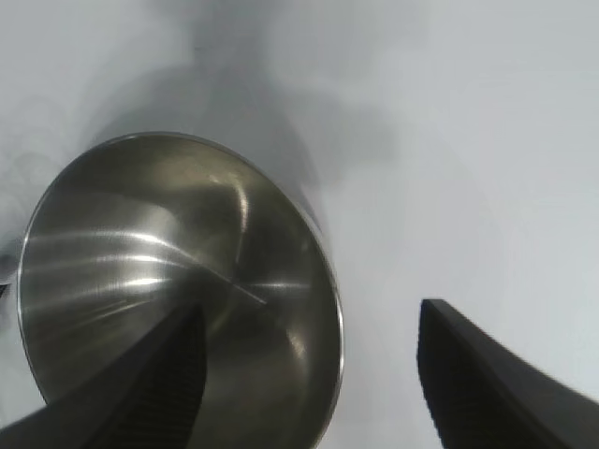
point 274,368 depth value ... 30 cm.
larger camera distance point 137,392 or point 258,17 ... Point 258,17.
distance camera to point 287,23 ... 31 cm.
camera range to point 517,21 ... 27 cm.
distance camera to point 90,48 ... 34 cm.
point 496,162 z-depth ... 27 cm.
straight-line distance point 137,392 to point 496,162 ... 25 cm.
